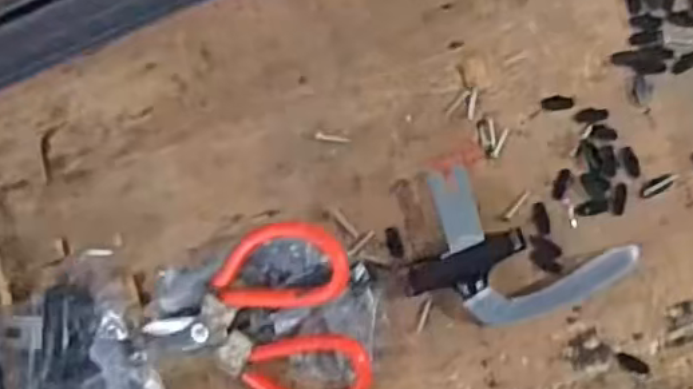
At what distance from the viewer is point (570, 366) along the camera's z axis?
19.20 inches

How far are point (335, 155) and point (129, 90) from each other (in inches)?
6.81

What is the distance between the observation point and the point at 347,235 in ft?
1.825

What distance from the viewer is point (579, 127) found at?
51.5 centimetres

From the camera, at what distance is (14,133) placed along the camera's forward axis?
2.189ft

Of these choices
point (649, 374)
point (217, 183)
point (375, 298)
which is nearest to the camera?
point (649, 374)

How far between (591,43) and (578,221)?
0.126 m

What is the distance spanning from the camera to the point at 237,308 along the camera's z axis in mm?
544

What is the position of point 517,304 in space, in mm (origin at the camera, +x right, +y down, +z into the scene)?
(112, 72, 491)

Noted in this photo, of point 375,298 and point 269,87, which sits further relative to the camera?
point 269,87

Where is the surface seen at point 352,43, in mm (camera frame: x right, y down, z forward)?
(8, -111, 588)

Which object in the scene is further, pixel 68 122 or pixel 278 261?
pixel 68 122

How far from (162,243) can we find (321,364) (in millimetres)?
153

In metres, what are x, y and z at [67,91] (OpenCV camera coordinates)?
(-0.209, -0.077, 0.662)

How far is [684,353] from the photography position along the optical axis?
463mm

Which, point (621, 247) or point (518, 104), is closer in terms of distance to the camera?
point (621, 247)

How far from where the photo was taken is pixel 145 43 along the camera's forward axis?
65.3cm

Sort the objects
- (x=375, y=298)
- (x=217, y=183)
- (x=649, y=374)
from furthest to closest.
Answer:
(x=217, y=183)
(x=375, y=298)
(x=649, y=374)

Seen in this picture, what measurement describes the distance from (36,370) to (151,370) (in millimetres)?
79

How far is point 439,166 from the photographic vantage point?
0.525 meters

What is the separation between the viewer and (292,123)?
588mm

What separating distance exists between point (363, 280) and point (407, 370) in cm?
7.0

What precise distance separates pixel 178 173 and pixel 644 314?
35.5cm
